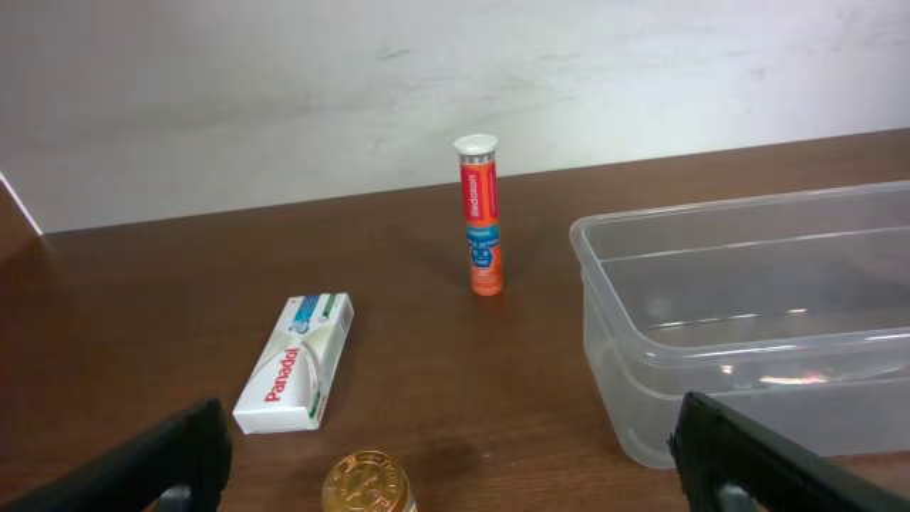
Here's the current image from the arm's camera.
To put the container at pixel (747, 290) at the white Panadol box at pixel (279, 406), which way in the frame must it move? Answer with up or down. down
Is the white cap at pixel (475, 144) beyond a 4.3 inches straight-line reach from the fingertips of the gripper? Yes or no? yes
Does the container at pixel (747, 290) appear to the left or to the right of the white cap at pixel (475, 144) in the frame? right
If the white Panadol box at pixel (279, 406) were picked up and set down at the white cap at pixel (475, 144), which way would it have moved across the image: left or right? right
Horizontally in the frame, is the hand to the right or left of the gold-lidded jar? right
